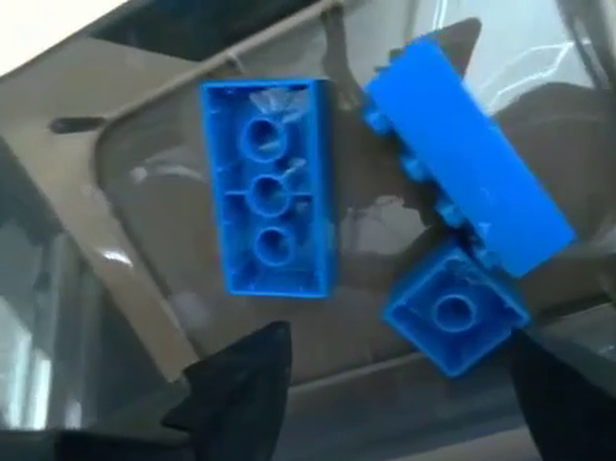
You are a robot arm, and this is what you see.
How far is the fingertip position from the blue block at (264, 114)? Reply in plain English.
The separation between the fingertips and the blue block at (264, 114) measures 2.9in.
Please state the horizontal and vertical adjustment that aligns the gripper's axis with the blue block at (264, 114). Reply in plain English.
Aligning the claw with the blue block at (264, 114) in the gripper frame takes 1.5in left and 1.9in up.
